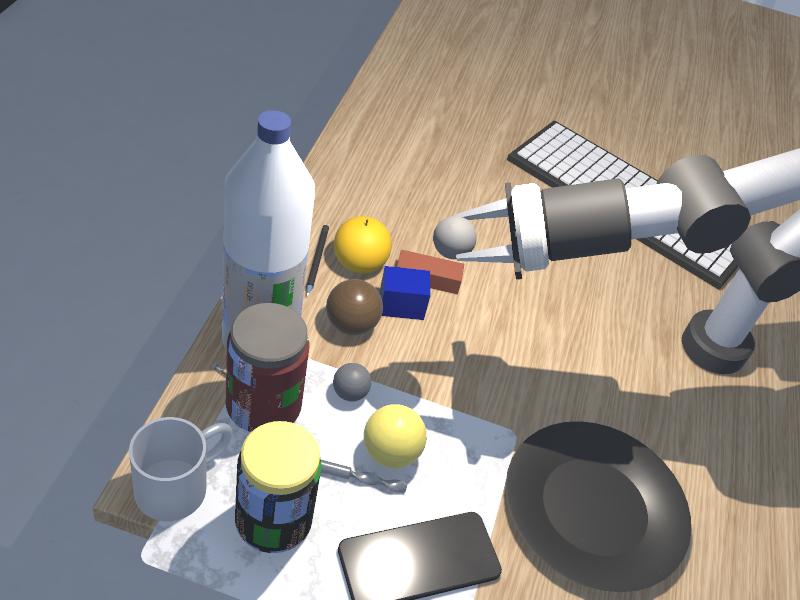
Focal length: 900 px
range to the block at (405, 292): 107.1 centimetres
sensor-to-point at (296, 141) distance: 260.6 centimetres
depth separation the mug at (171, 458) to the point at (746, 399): 18.4 centimetres
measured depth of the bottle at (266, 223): 86.0 centimetres
